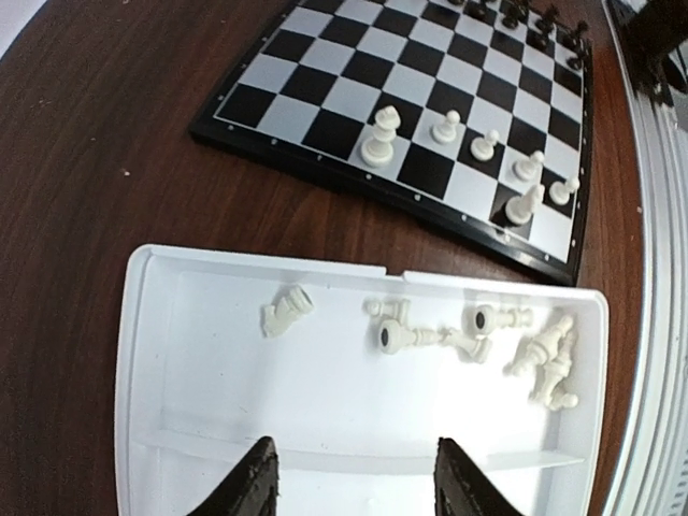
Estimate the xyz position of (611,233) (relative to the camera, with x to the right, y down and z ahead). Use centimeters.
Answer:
(20.9, -2.8, 24.3)

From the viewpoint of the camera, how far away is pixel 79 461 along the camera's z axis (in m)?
0.172

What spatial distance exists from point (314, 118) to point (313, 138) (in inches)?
0.60

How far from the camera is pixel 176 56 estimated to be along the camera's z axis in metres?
0.240

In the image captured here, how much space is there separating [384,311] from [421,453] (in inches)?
3.51

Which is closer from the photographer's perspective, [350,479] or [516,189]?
[350,479]

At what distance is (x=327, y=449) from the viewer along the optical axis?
190 millimetres

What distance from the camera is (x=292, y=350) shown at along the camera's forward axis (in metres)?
0.200

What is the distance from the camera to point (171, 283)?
0.195 meters

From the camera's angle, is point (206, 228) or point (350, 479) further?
point (206, 228)

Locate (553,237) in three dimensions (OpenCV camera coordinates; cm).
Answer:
(13.4, -2.1, 21.7)

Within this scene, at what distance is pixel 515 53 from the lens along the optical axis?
252 millimetres

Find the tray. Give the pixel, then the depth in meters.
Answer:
[161,355], 0.187 meters

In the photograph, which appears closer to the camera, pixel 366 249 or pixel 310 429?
pixel 310 429

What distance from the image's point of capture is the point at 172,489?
0.175m

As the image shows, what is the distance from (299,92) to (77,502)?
0.326m

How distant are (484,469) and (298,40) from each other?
12.20 inches

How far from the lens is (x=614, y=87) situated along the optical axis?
28.4 cm
